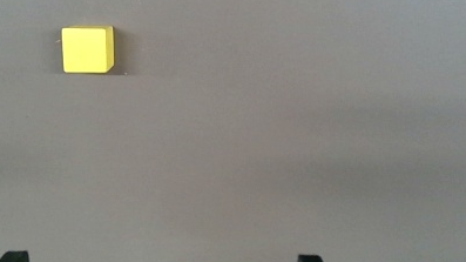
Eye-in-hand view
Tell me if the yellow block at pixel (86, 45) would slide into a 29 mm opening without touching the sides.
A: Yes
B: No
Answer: B
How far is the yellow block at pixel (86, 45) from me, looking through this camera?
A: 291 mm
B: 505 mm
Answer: B
